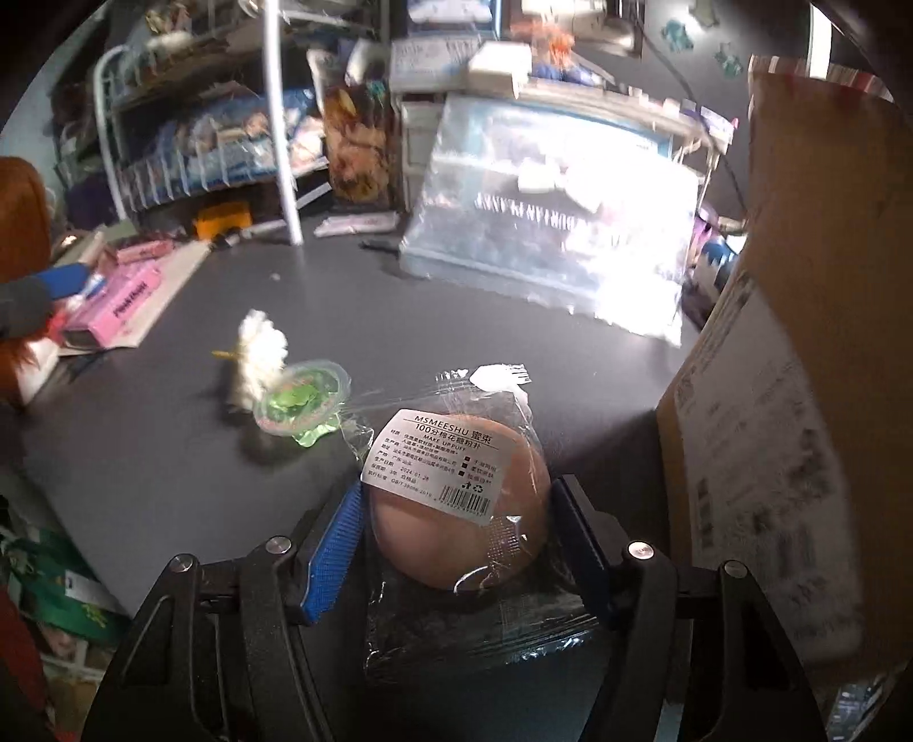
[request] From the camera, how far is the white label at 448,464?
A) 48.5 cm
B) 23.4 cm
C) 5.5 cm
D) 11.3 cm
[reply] D)
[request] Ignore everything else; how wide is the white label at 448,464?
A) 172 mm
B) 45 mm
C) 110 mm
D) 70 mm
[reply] B)
